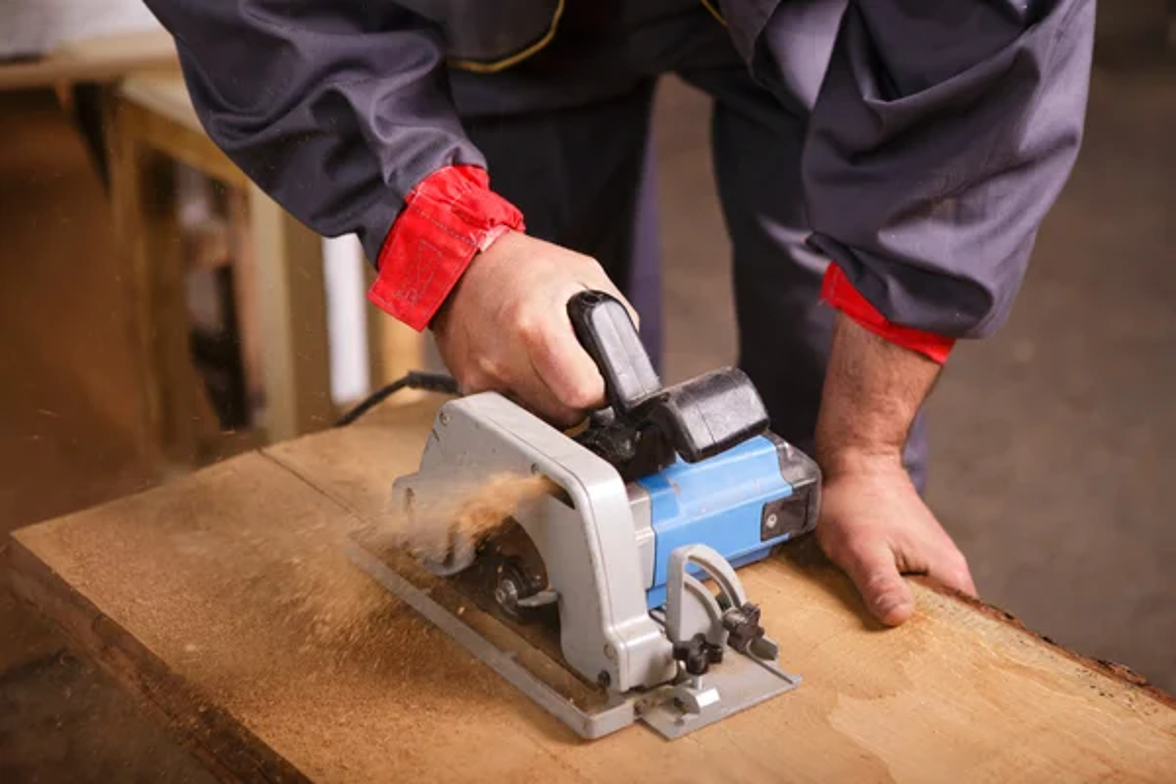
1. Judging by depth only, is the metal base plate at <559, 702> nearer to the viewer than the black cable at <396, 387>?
Yes.
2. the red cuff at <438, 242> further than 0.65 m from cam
Yes.
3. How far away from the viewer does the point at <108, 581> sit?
1.29 m.
